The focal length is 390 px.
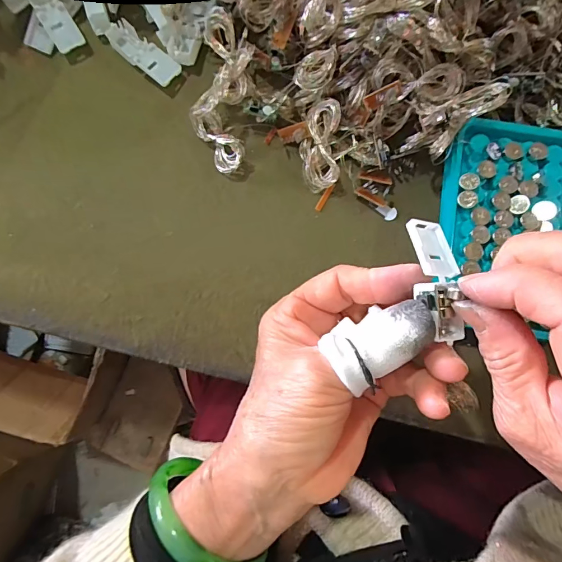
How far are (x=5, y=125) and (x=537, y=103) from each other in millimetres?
357

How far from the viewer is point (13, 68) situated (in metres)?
0.276

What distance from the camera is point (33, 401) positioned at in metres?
0.682

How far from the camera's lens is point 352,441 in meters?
0.183

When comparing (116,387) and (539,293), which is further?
(116,387)

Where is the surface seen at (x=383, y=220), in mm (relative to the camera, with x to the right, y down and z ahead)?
(69, -41, 263)

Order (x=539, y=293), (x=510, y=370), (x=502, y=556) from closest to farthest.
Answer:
(x=539, y=293)
(x=510, y=370)
(x=502, y=556)

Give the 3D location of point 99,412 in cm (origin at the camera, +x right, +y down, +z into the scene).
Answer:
(-32.7, 23.7, 70.6)

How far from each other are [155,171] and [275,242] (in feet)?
0.313

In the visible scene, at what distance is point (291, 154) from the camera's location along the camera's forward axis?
0.269 metres

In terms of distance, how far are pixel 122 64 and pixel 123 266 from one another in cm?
14.5

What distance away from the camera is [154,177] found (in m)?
0.265

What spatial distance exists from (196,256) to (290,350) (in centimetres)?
10.7

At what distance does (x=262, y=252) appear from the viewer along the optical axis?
260 millimetres

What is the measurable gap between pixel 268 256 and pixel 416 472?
0.208 metres

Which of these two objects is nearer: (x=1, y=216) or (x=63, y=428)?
(x=1, y=216)

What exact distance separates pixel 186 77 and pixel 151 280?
14.7cm

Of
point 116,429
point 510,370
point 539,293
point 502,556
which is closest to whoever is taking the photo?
point 539,293

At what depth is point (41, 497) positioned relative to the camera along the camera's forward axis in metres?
0.817

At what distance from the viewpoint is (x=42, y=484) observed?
32.21 inches

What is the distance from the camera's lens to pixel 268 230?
0.859 ft

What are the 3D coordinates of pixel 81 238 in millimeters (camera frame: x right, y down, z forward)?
(-133, -29, 261)

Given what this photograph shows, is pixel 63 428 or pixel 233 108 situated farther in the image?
pixel 63 428
